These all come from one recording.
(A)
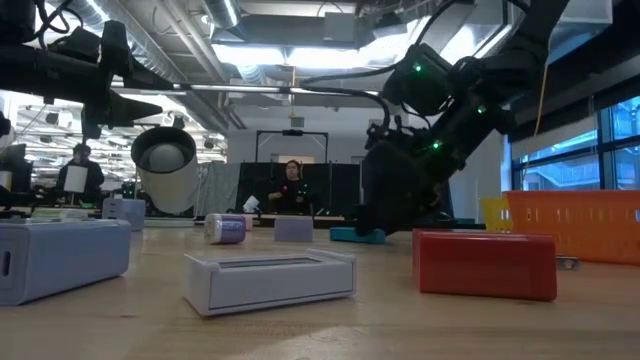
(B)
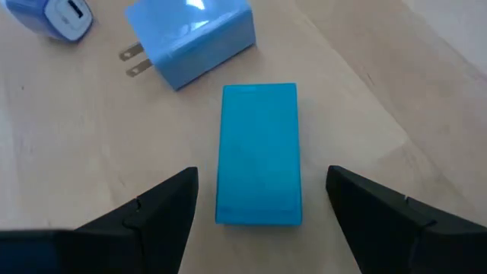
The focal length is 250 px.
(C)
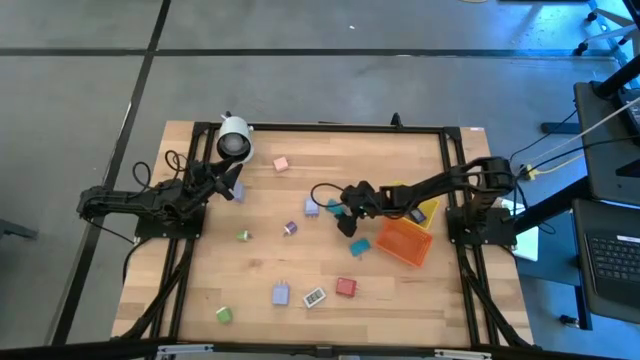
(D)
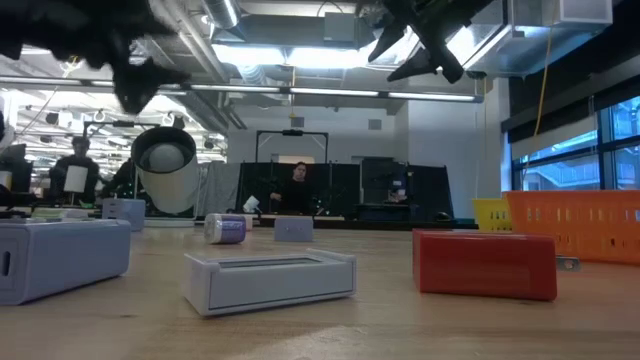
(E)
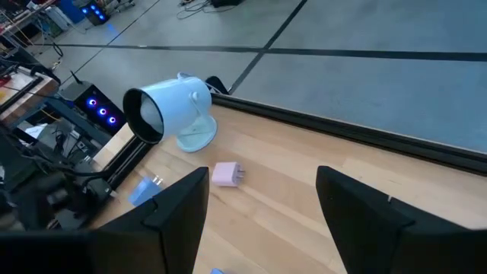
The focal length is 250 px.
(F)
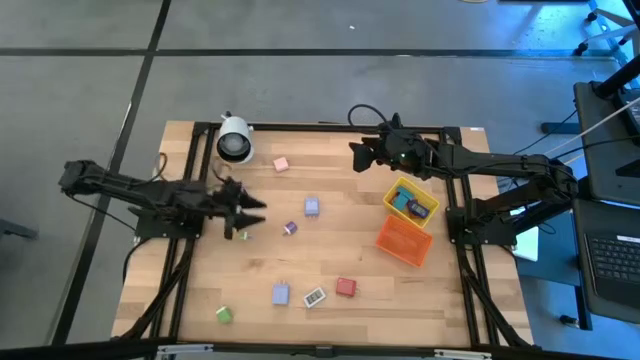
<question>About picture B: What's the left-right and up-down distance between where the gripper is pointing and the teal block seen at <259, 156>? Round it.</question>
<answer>0cm left and 1cm up in the gripper's frame.</answer>
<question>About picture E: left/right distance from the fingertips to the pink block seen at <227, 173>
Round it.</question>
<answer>Approximately 4cm left.</answer>
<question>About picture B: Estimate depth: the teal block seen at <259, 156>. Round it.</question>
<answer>Looks like 10cm.</answer>
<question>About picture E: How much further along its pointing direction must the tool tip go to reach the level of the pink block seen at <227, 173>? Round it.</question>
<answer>The pink block seen at <227, 173>: 29cm.</answer>
